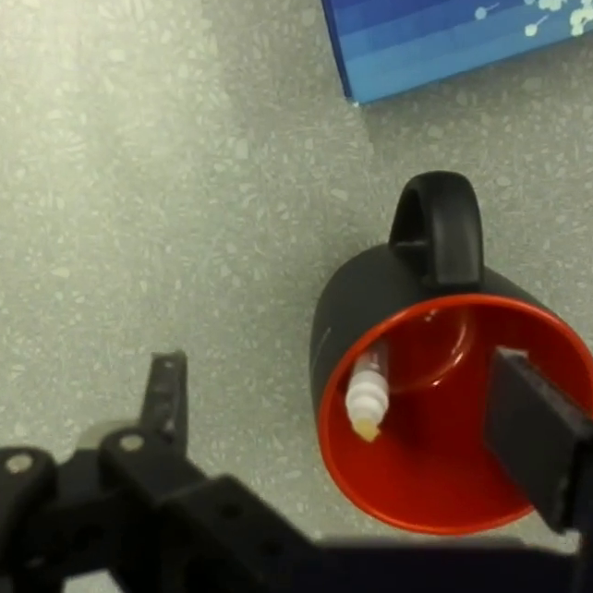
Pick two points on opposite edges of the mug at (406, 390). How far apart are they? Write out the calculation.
Real span ≈ 8.0 cm
Opposite edges: (321, 452), (535, 299)
Apparent span = sqrt((535 - 321)^2 + (452 - 299)^2) = 263 px
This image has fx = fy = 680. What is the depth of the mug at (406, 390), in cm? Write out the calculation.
Distance = focal length * real span / apparent span = 680 * 8.0 / 263 = 20.7 cm
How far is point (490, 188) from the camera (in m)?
0.272
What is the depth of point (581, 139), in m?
0.263
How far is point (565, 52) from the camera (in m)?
0.252
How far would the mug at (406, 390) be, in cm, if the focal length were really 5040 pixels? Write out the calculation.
Distance = focal length * real span / apparent span = 5040 * 8.0 / 263 = 153.3 cm
